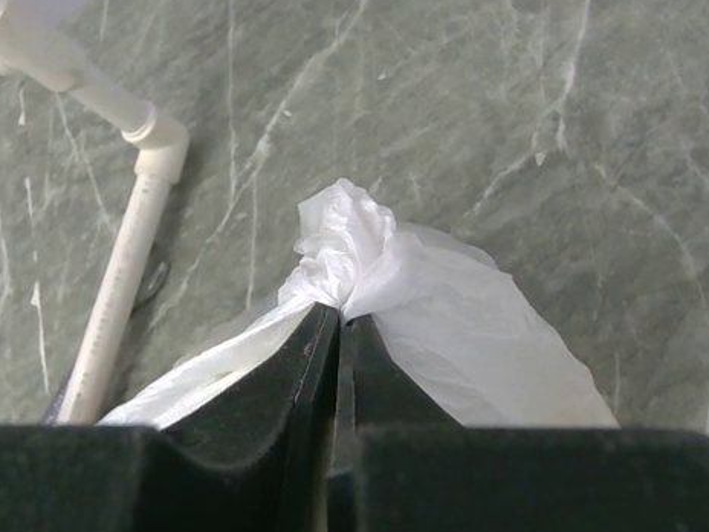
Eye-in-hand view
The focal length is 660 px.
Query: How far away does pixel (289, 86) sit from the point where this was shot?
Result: 49.9 cm
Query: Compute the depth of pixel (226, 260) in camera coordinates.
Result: 47.6 cm
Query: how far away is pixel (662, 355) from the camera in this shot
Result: 33.7 cm
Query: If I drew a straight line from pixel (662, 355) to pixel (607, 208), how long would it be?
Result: 8.6 cm
